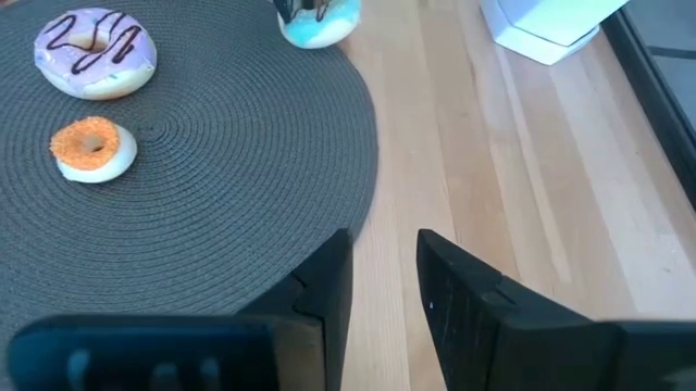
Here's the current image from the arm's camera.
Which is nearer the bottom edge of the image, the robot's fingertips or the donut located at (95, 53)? The robot's fingertips are closer to the bottom edge than the donut located at (95, 53).
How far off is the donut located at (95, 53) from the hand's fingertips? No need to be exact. Close to 29 centimetres.
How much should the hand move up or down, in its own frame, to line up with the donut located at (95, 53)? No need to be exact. Move the gripper 6 centimetres up.
